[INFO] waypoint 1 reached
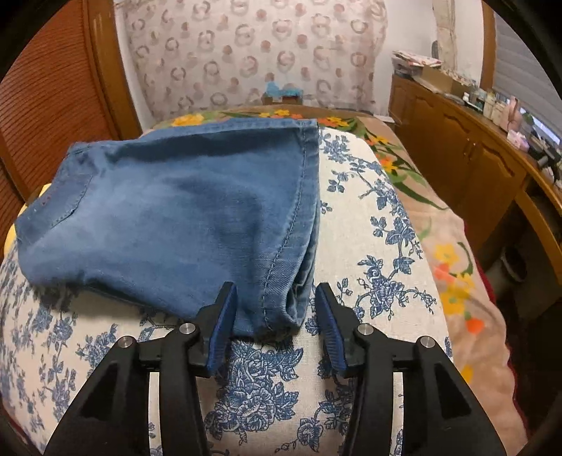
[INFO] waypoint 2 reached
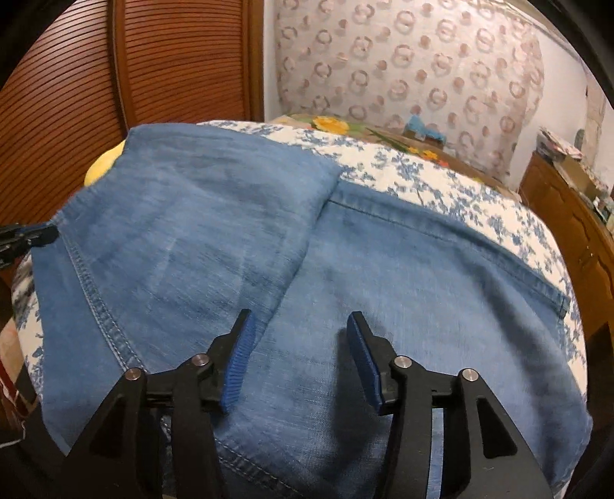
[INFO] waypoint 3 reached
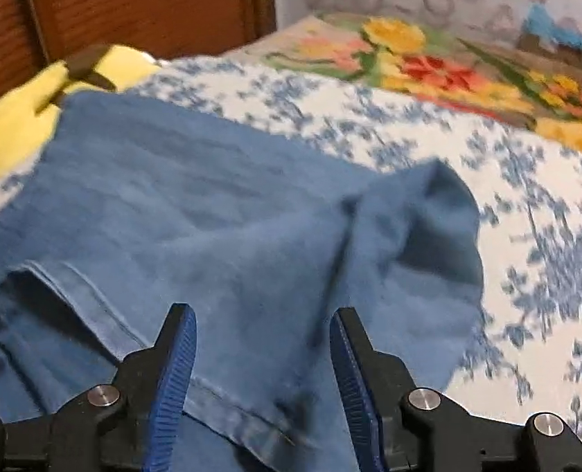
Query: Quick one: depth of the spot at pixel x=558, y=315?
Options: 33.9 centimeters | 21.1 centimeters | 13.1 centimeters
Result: 21.1 centimeters
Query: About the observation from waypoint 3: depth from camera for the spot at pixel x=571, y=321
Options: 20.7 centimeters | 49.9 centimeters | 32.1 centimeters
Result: 20.7 centimeters
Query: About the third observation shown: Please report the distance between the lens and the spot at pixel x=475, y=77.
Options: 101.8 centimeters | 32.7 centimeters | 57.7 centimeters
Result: 101.8 centimeters
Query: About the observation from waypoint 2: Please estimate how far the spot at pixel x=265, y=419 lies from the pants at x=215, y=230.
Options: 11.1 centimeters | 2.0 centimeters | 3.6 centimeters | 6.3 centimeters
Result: 11.1 centimeters
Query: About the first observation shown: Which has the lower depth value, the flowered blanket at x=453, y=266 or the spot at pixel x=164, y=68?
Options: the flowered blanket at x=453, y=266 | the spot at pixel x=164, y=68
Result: the flowered blanket at x=453, y=266
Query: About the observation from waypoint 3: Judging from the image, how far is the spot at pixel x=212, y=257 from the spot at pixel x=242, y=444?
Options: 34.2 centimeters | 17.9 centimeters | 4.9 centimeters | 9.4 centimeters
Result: 9.4 centimeters
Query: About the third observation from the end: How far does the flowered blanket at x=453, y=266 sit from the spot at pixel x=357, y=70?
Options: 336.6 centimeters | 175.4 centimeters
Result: 175.4 centimeters
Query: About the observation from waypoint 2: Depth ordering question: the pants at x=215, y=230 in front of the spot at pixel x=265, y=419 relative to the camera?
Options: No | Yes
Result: No
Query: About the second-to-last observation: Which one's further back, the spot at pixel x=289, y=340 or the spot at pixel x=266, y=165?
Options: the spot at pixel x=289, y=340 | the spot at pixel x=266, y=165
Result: the spot at pixel x=266, y=165
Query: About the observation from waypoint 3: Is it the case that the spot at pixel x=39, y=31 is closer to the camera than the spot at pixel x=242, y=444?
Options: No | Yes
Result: No
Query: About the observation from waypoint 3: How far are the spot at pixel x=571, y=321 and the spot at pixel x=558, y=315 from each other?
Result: 0.9 centimeters
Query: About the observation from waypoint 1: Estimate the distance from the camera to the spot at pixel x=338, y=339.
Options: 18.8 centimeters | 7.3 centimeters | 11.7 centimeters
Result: 7.3 centimeters
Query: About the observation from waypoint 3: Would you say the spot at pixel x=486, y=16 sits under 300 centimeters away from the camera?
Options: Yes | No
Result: Yes
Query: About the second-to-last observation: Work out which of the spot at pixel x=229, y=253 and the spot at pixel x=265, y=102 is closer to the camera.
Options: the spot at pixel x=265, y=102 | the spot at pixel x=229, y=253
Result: the spot at pixel x=229, y=253
